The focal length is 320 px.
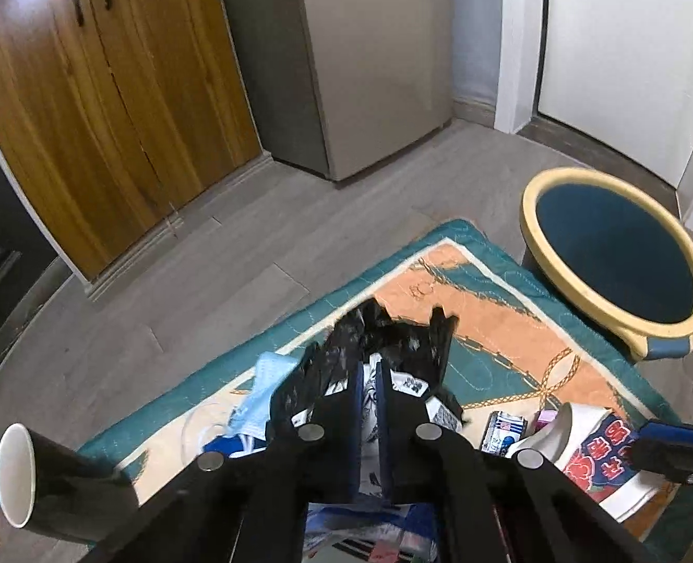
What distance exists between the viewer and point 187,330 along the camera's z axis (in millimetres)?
592

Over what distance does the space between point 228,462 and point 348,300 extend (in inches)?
8.63

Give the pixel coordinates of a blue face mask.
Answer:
(264, 391)

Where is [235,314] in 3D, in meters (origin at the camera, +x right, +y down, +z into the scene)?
(-0.217, 0.062, 0.601)

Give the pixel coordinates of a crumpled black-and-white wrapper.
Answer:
(370, 400)

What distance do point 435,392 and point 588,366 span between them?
168 millimetres

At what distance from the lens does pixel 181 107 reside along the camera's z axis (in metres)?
0.601

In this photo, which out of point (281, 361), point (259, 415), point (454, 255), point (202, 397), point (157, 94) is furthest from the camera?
point (157, 94)

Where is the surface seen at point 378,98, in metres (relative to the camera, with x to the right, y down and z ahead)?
(0.073, -0.461, 0.711)

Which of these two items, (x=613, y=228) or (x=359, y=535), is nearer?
(x=359, y=535)

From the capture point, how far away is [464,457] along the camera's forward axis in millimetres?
63

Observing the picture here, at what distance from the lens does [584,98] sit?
85.9 centimetres

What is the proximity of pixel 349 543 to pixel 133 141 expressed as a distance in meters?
0.793

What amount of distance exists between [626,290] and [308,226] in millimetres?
651

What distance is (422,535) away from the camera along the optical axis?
11.3 cm

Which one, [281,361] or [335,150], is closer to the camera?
[281,361]

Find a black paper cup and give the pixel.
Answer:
(24,474)

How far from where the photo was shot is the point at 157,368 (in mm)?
545

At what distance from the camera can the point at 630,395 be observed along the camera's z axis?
0.565ft

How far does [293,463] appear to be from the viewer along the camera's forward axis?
0.215 ft
